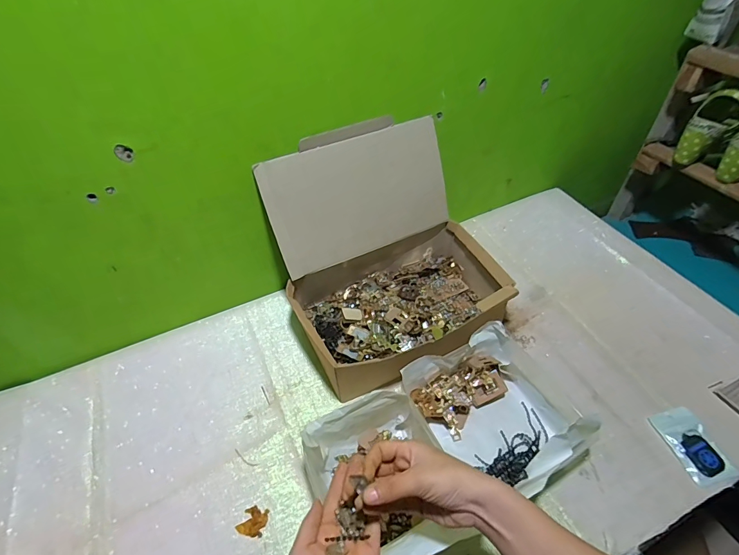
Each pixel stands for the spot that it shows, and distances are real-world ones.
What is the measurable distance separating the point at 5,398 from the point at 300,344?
0.47 meters

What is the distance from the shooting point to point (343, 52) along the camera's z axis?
1.735ft

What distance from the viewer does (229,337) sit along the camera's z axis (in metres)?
0.69

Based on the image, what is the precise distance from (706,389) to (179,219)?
84.1 cm

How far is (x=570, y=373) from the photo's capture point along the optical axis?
630 millimetres

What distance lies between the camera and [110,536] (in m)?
0.50

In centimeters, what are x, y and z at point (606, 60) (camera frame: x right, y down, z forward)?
(51.1, -46.8, 83.7)

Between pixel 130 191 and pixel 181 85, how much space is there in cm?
15.6

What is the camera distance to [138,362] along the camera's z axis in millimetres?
668

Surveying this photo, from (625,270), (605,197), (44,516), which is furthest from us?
(605,197)

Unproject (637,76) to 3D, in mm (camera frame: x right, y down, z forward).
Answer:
(592, -444, 859)

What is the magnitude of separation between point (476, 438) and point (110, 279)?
60.0cm

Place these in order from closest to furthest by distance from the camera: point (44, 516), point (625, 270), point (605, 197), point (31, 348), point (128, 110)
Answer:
point (128, 110)
point (44, 516)
point (31, 348)
point (625, 270)
point (605, 197)

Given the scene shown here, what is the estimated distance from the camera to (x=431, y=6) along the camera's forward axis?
54.5 cm

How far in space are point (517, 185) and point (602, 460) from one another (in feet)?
1.82

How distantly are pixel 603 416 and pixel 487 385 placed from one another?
173 mm

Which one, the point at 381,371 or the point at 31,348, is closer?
the point at 381,371

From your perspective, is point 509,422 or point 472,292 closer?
point 509,422

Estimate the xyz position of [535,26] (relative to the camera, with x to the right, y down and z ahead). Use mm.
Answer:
(276, -418, 646)

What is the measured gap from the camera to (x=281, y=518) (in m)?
0.51

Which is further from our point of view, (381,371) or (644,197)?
(644,197)

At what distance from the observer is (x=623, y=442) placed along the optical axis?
555 millimetres

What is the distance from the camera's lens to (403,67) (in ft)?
1.93
